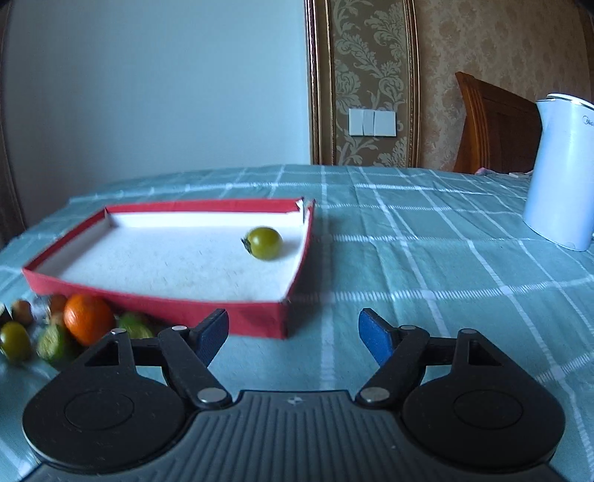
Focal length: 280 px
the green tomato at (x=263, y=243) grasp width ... 3.4 centimetres
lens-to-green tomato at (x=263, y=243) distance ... 25.4 centimetres
